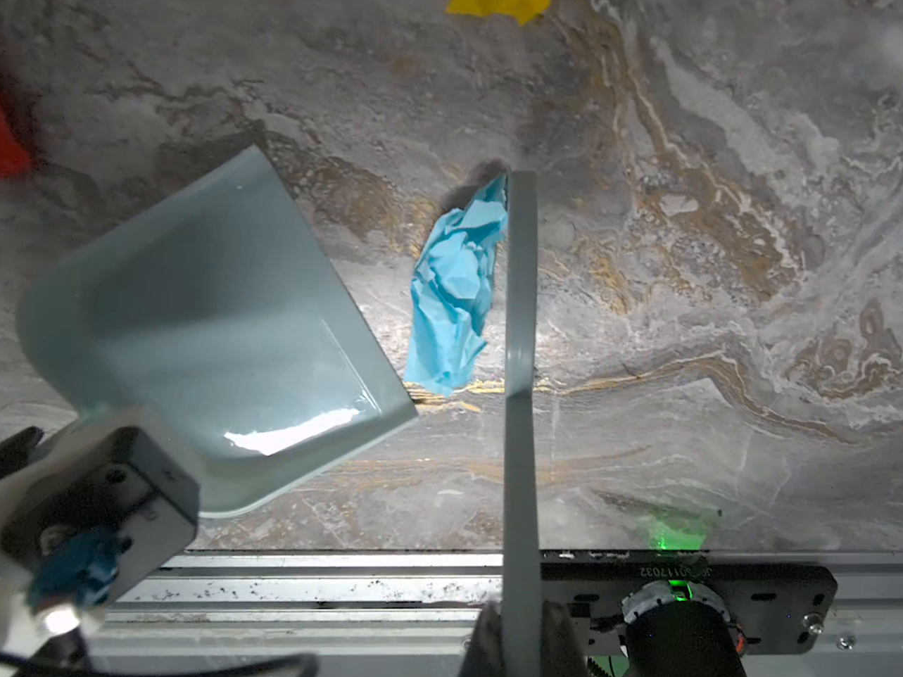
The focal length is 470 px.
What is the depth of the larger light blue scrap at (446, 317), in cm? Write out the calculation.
Actual size ≈ 8.0 cm
Edges: (434, 391), (466, 206)
Size in the image = √((466 − 434)² + (391 − 206)²) = 188 px
Distance from the camera = focal length × actual size / size in the image = 470 × 8.0 / 188 = 20.0 cm
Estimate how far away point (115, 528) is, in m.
0.127
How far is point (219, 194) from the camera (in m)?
0.198
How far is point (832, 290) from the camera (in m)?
0.217
